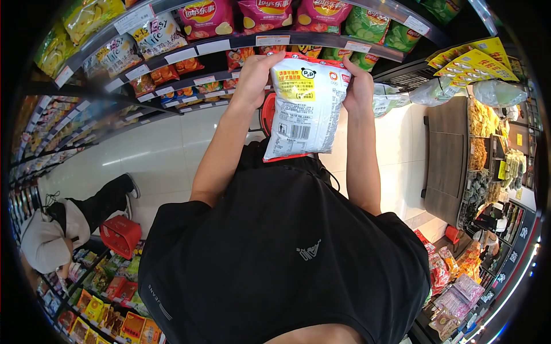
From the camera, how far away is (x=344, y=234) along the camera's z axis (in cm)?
21.0

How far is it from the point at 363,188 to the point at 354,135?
0.121 metres

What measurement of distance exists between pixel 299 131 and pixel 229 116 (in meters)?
0.125

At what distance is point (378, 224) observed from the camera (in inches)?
9.37

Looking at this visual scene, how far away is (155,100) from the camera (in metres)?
0.798

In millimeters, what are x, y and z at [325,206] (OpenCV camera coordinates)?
(76, 49, 270)

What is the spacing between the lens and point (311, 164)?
0.501m

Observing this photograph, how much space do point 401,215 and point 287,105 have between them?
7.252 ft

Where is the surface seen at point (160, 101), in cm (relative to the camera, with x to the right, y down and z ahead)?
(-70.4, -44.3, 81.7)

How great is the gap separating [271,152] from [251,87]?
0.474ft

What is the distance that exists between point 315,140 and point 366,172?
13.9cm

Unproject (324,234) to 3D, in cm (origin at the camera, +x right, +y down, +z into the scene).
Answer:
(5.9, 7.6, 20.9)

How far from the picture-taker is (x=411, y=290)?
0.138 meters

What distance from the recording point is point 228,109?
0.280 m

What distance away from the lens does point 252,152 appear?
1.759ft

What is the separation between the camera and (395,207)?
177.5 centimetres

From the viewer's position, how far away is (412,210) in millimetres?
1711
